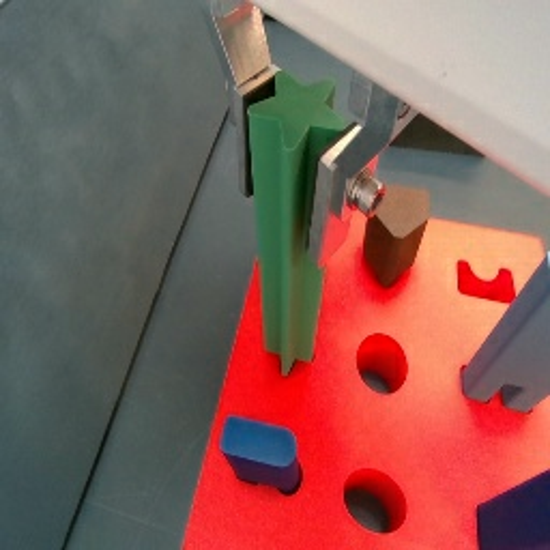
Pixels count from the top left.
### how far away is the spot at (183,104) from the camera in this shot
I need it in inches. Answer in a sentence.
The spot at (183,104) appears at a camera distance of 16.0 inches.

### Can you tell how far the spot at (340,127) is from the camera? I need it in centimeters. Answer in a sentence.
From the lens, the spot at (340,127) is about 12.2 centimeters away.

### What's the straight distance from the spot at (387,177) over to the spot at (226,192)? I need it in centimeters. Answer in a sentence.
A straight line from the spot at (387,177) to the spot at (226,192) would be 18.9 centimeters long.

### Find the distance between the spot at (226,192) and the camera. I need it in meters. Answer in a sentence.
From the lens, the spot at (226,192) is about 0.400 meters away.

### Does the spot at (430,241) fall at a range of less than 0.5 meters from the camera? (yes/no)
yes

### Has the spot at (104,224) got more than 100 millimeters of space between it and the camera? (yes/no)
yes

